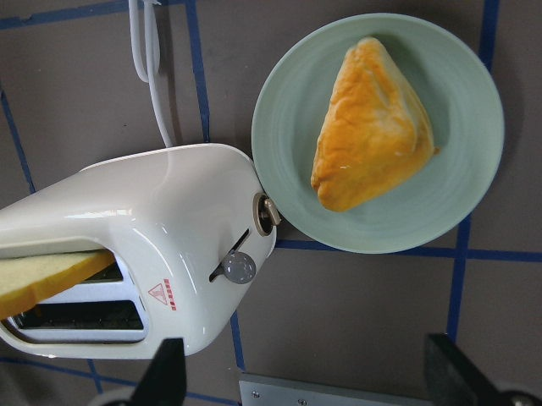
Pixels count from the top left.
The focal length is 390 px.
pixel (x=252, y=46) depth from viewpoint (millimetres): 340
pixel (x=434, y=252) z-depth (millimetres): 367
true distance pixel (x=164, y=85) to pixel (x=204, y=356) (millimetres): 341
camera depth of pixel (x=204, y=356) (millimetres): 509
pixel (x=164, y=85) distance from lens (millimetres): 377
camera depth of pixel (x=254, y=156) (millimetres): 351
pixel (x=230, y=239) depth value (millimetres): 292
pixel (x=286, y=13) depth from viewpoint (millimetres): 322
